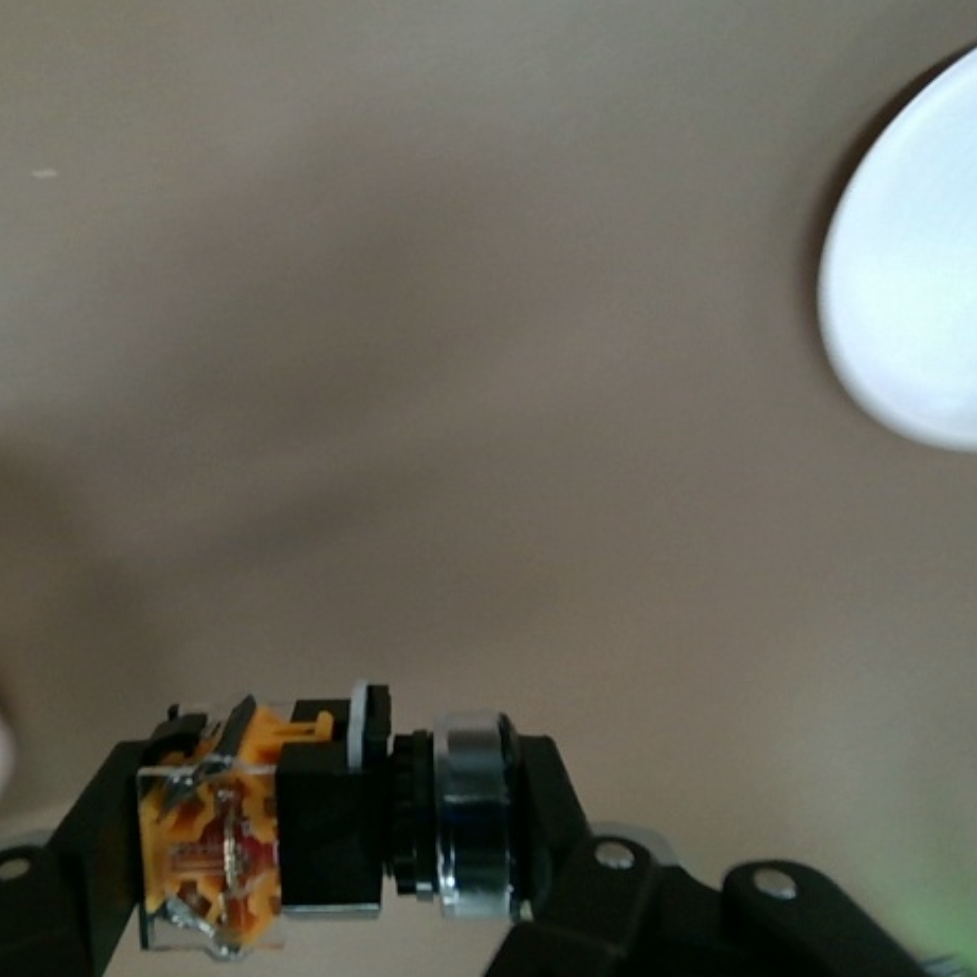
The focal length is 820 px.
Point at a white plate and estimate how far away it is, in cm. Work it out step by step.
Pixel: (939, 269)
Endpoints: (939, 77), (939, 445)
Span in pixels = 445 - 77 = 368 px
Physical span ≈ 16.5 cm
Depth = focal length · physical span / span in pixels = 820 · 16.5 / 368 = 36.8 cm
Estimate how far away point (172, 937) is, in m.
0.135
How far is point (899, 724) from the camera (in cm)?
47.9
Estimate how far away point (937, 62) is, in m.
0.334
